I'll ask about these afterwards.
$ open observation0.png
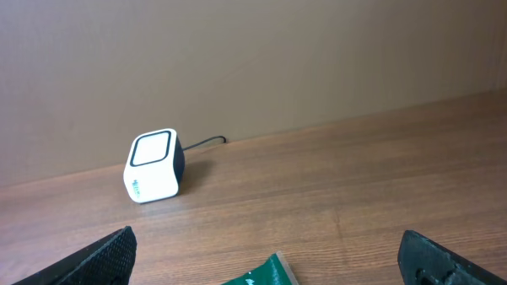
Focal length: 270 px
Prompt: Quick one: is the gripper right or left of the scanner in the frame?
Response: Right.

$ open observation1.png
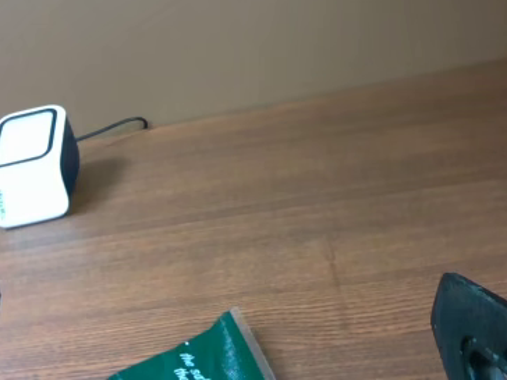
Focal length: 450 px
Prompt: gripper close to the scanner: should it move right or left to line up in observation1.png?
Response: Left.

